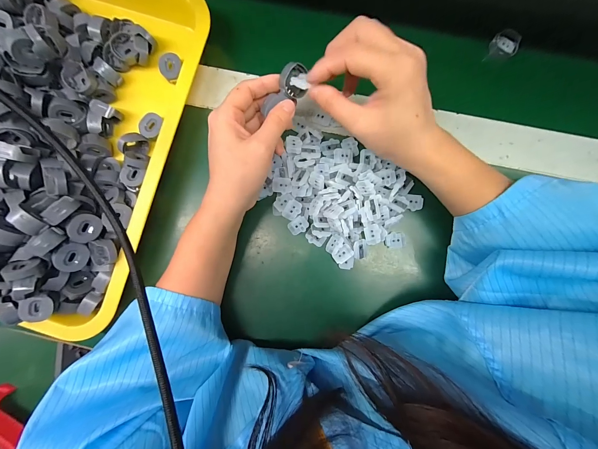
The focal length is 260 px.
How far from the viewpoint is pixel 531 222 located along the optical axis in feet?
0.663

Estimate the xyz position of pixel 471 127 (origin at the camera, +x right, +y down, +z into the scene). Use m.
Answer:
(0.191, -0.107, 0.283)

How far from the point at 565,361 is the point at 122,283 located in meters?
0.364

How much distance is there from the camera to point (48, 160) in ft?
0.828

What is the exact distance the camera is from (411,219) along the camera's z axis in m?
0.281

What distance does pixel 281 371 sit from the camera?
8.04 inches

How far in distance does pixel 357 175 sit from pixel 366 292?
127mm

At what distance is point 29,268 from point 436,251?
1.291ft

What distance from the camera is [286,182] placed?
273 mm

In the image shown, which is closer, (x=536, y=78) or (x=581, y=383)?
(x=581, y=383)

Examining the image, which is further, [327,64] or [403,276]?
[403,276]

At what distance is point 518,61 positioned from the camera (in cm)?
43.1

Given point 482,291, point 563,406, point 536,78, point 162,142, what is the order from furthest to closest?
point 536,78 > point 162,142 > point 482,291 > point 563,406

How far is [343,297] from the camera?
0.283 meters

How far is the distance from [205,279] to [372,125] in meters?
0.192

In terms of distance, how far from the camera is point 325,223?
0.896 feet

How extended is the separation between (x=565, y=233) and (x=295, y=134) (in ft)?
0.823

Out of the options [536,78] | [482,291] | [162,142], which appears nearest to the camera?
[482,291]

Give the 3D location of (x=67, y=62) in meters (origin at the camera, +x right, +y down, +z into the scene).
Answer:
(-0.235, -0.165, 0.260)

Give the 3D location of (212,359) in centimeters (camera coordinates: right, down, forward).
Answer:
(-8.2, 12.8, 24.2)

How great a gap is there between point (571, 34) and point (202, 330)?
27.19 inches

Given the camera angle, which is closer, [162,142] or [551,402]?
[551,402]

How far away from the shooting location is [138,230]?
0.842 feet
